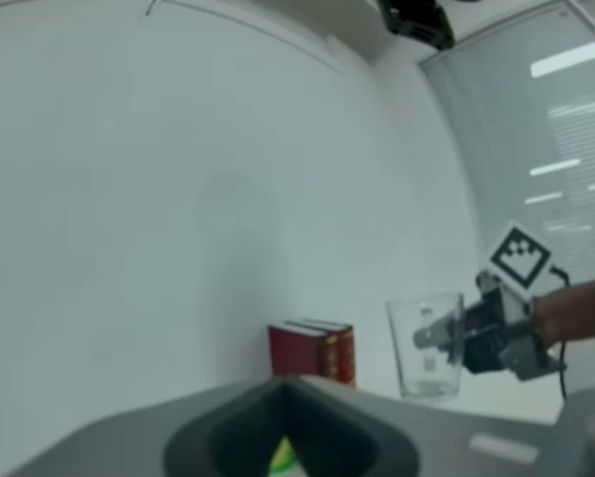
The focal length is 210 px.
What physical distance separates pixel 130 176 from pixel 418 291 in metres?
1.13

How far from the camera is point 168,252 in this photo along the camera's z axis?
0.36 metres

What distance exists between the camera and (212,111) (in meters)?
0.49

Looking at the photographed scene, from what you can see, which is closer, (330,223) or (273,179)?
(273,179)

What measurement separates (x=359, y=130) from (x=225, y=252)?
0.80 m

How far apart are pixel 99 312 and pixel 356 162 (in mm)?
888

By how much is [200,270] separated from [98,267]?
0.626 ft

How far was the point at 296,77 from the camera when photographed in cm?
73.4

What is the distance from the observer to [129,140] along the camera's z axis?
0.35m

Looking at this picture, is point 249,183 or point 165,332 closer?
point 165,332

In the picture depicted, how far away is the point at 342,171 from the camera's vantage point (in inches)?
28.99

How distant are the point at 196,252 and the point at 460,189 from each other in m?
1.16

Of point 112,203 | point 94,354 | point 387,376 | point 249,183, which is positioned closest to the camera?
point 94,354

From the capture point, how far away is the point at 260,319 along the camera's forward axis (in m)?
0.44

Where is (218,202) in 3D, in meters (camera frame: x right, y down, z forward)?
(-0.171, -0.083, 0.446)

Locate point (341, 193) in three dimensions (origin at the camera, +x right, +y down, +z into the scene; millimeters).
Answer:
(146, -150, 703)

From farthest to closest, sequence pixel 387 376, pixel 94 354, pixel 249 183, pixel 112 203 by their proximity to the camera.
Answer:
1. pixel 387 376
2. pixel 249 183
3. pixel 112 203
4. pixel 94 354

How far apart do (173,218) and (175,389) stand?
0.34 metres

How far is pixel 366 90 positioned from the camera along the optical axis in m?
1.08

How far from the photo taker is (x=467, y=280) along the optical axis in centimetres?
85.1

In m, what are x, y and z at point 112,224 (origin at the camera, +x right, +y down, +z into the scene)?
(-0.334, -0.038, 0.307)

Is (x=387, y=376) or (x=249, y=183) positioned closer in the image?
(x=249, y=183)

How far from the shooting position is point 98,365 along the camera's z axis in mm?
229
